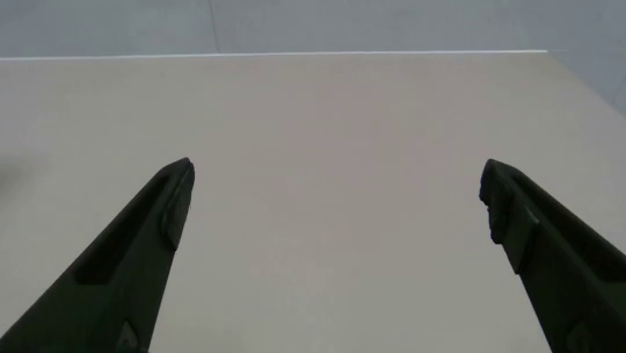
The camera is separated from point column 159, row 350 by 26.8 cm.
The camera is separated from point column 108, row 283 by 7.0 cm.
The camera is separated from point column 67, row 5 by 68.9 cm.
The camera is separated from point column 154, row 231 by 8.8 cm.
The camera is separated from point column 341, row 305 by 29.0 cm.
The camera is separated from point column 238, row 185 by 38.1 cm.
